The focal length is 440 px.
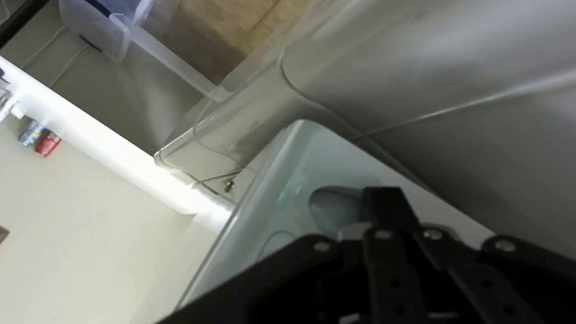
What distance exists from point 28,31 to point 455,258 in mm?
2626

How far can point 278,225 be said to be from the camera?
0.507 feet

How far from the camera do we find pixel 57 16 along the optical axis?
231.5 centimetres

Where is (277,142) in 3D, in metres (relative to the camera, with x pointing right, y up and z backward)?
(-0.004, 0.008, -0.186)

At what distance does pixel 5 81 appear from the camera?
1.749 metres

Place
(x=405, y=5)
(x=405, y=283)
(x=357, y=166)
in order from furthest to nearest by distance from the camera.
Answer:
1. (x=357, y=166)
2. (x=405, y=5)
3. (x=405, y=283)

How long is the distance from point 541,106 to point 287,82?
9.9 centimetres

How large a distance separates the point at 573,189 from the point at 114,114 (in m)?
2.447

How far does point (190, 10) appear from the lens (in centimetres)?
206.8

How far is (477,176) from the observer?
0.604ft

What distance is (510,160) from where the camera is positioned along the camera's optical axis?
16.1 centimetres

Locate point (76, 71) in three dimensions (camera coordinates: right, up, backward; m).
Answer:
(-1.101, 0.471, -2.318)

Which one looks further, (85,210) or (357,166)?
(85,210)

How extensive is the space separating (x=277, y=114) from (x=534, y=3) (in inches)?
5.36

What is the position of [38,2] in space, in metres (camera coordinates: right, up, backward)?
(-1.161, 0.743, -2.084)

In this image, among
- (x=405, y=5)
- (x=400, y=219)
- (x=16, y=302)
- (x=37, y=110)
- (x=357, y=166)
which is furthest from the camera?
(x=16, y=302)

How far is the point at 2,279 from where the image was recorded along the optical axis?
219.0cm

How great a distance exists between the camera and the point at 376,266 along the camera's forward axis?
10.3cm

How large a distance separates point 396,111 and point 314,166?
38mm

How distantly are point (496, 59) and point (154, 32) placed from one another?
8.406ft

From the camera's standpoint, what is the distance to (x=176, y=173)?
19.12 inches

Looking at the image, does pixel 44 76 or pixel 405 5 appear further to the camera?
pixel 44 76

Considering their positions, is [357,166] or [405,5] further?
[357,166]
